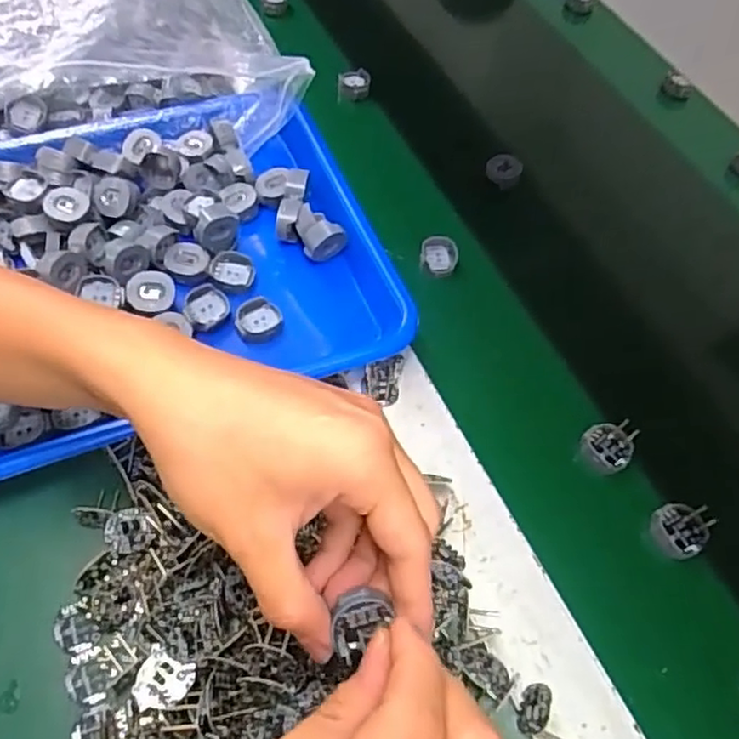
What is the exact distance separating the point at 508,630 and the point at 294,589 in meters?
0.16

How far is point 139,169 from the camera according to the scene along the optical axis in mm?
446

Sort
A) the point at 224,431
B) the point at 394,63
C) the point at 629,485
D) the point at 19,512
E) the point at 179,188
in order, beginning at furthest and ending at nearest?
the point at 394,63 > the point at 179,188 > the point at 629,485 > the point at 19,512 > the point at 224,431

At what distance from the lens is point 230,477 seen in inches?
8.75

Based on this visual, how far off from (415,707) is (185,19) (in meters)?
0.46

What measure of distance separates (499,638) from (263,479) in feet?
0.60

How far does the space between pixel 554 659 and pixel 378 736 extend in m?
0.18

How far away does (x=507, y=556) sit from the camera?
0.36m

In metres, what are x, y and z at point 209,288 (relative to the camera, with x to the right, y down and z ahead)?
(-0.101, -0.051, 0.413)

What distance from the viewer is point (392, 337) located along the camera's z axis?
1.282 feet

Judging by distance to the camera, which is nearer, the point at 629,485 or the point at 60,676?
the point at 60,676

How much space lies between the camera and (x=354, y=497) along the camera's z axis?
225mm

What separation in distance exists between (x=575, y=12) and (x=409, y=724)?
677 millimetres

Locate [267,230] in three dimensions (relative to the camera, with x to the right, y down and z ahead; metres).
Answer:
(-0.073, -0.100, 0.467)

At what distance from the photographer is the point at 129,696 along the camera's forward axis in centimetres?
30.7

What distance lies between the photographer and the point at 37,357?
9.74 inches

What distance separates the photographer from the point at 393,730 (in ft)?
0.62

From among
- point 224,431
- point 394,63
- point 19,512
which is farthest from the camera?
point 394,63

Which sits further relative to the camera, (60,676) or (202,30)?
(202,30)

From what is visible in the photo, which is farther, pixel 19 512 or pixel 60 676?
pixel 19 512

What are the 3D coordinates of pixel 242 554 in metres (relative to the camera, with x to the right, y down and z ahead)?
(-0.044, 0.063, 0.227)

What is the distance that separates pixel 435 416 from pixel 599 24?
1.591 ft

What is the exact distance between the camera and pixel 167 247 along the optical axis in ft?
1.39
